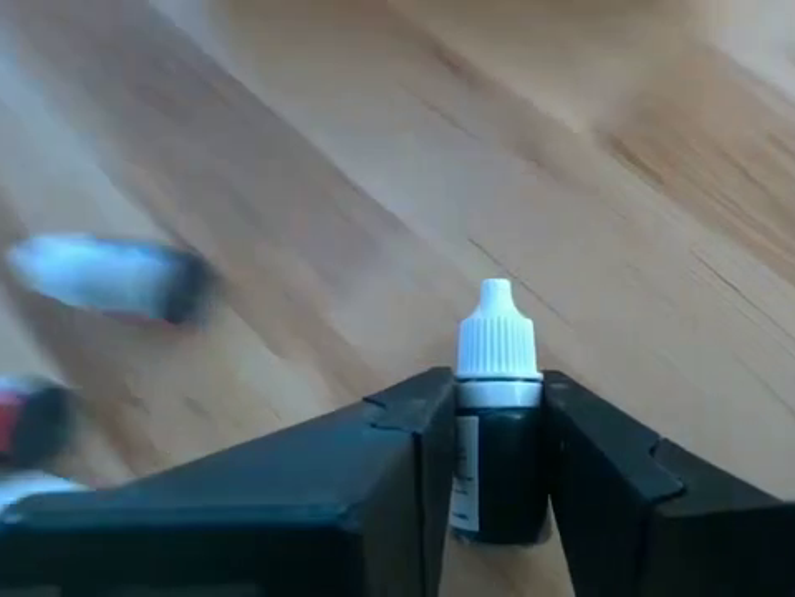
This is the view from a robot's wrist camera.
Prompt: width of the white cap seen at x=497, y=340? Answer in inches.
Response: 0.5 in

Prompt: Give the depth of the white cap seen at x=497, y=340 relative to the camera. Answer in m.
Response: 0.099 m

